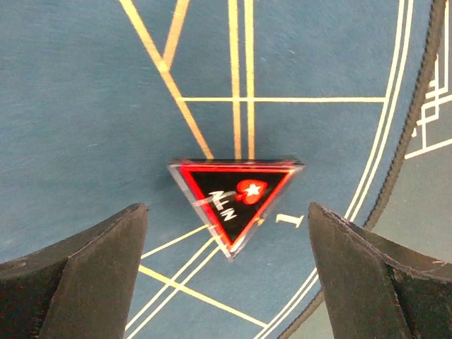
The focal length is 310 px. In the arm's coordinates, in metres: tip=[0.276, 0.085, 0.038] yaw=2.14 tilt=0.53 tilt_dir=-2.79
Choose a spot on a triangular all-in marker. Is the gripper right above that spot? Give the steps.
Triangular all-in marker: pixel (233, 188)
Where the gripper would land: (220, 210)
Error right in the image ≈ 0.006 m
Error up in the image ≈ 0.013 m
Image right, in the arm's axes = (cos(yaw), sin(yaw)) = (cos(2.14), sin(2.14)) = (-0.539, 0.842)
Image up, in the arm's axes = (-sin(yaw), cos(yaw)) = (-0.842, -0.539)
Move = error right × image right + error up × image up = 0.006 × (-0.539, 0.842) + 0.013 × (-0.842, -0.539) = (-0.014, -0.002) m
New position = tip + move = (0.276, 0.085) + (-0.014, -0.002) = (0.262, 0.083) m
Distance to move = √((-0.014)² + (-0.002)²) = 0.014 m
Lined up (within 0.02 m)? 0.014 < 0.02, so yes
